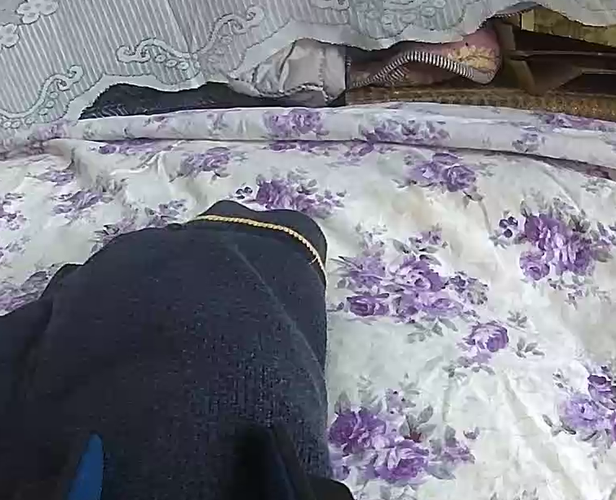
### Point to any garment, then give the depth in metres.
x=181, y=349, 0.147 m

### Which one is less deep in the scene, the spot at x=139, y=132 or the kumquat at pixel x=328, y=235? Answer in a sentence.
I don't see any kumquat in this image.

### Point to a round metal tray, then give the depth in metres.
I don't see a round metal tray.

